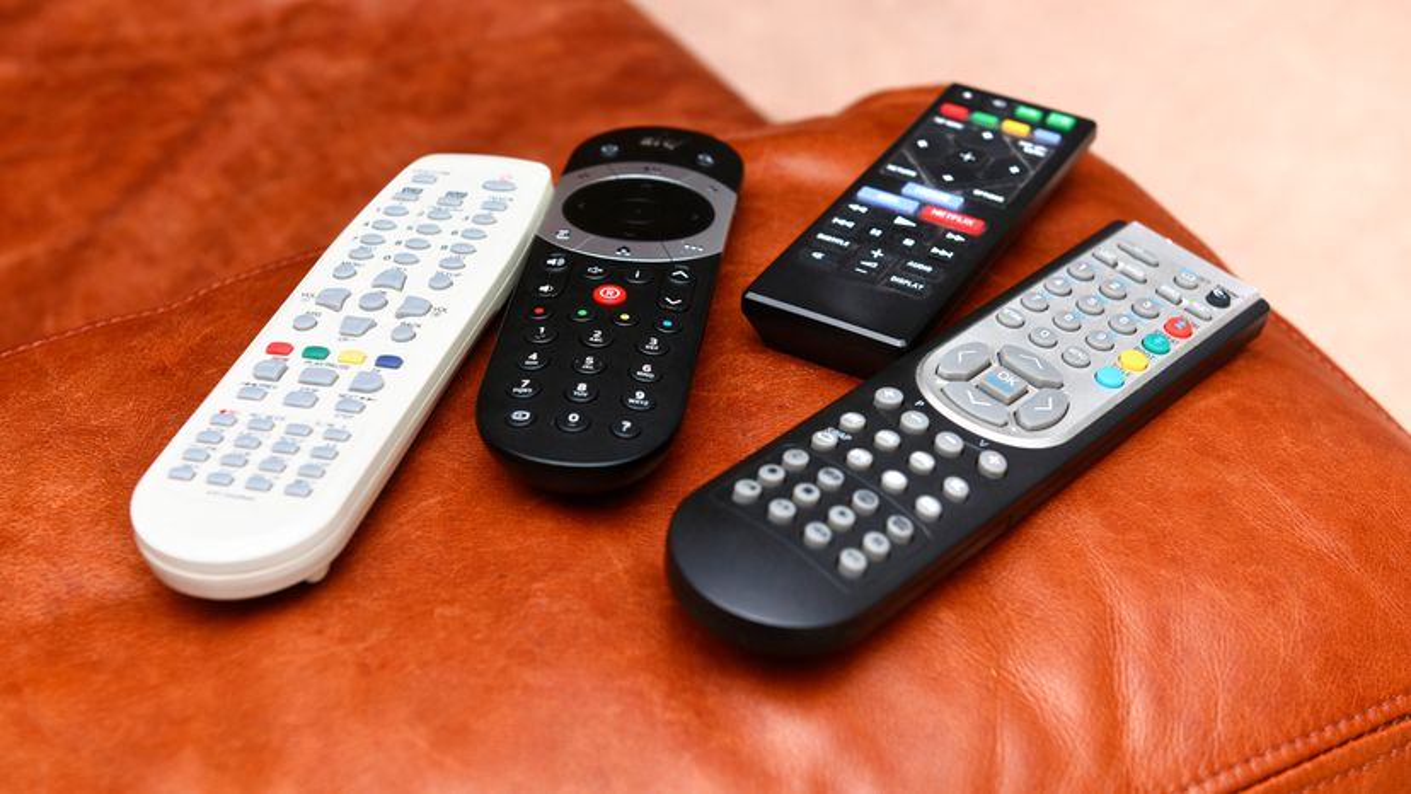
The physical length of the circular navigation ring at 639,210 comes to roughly 4.5 cm.
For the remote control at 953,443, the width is 5.0 cm.
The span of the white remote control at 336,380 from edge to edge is 4.8 cm.
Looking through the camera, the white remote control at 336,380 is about 56.7 cm away.
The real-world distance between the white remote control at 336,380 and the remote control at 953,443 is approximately 16.1 cm.
